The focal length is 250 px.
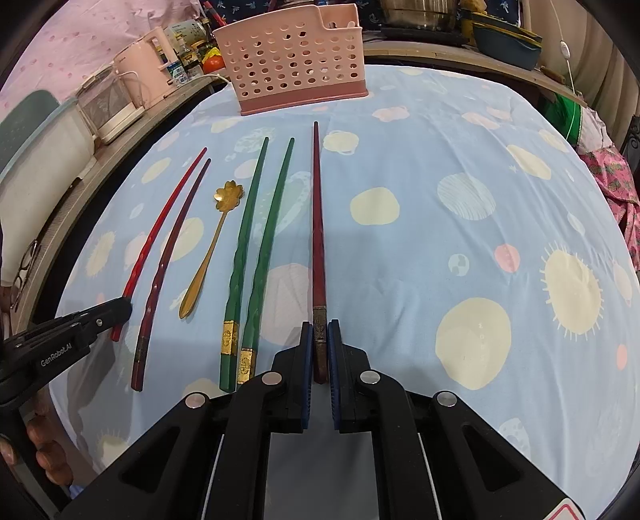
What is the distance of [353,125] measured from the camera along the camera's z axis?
221mm

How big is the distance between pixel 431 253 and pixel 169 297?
0.582 ft

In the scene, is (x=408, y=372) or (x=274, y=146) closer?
(x=408, y=372)

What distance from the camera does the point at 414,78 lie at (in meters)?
0.30

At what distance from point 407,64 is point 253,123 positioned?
0.46 meters

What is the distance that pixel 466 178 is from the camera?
0.526ft

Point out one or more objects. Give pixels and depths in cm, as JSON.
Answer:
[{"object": "dark red chopstick", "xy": [317, 224], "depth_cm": 16.0}]

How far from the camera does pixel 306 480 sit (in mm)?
85

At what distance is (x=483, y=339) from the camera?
0.10 metres

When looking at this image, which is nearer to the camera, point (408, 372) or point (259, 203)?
point (408, 372)

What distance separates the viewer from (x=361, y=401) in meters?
0.07

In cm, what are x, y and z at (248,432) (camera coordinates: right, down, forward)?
(-1.8, 4.1, 5.0)

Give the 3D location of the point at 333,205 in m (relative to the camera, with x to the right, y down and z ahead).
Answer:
(0.008, -0.044, 0.167)

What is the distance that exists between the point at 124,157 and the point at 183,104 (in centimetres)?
21.2

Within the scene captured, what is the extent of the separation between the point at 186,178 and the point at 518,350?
322 millimetres

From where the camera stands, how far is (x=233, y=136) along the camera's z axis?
25.8 centimetres

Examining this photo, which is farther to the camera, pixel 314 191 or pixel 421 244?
pixel 314 191

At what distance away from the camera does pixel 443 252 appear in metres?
0.13
